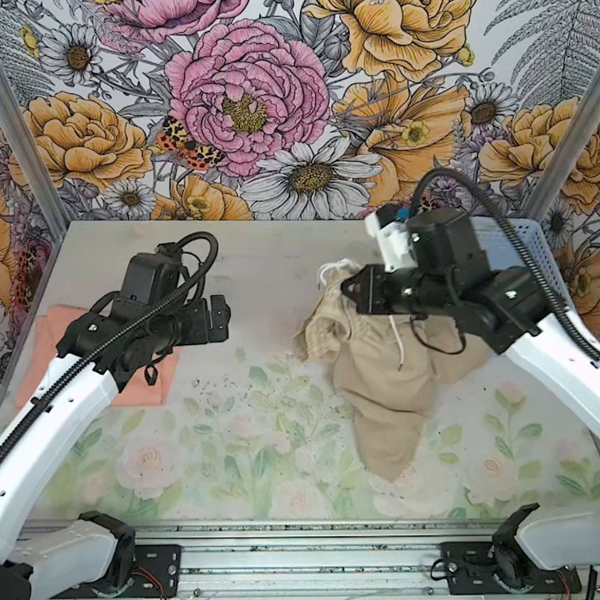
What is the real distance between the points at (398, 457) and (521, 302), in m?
0.481
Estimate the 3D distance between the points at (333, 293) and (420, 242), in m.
0.194
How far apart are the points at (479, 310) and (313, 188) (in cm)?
75.8
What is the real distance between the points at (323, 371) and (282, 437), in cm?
15.9
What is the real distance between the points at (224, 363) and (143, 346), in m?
0.469
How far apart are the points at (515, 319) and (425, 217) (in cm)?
15.0
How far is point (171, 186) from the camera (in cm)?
118.7
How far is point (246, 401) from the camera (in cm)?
94.0
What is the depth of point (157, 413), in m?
0.918
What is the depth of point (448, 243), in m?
0.519
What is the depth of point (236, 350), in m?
1.012
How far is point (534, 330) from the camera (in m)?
0.469
